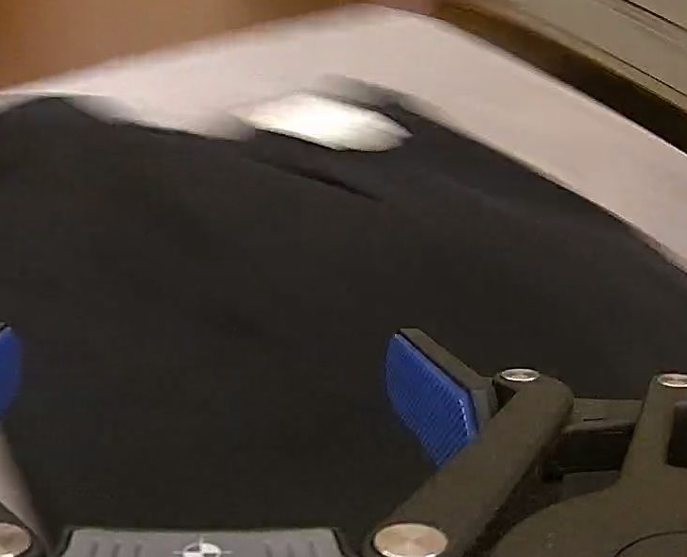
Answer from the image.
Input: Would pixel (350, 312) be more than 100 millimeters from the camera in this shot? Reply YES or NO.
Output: YES.
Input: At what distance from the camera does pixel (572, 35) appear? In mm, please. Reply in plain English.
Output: From where the picture was taken, pixel (572, 35) is about 1494 millimeters away.
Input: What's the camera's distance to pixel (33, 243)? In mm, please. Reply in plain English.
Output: The depth at pixel (33, 243) is 287 millimeters.
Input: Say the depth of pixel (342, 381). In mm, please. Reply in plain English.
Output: The estimated depth of pixel (342, 381) from the camera is 263 millimeters.
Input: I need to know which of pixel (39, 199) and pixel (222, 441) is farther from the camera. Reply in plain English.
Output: Between pixel (39, 199) and pixel (222, 441), the more distant from the lens is pixel (39, 199).
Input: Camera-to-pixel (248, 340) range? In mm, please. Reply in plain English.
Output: From the lens, pixel (248, 340) is about 269 millimeters away.
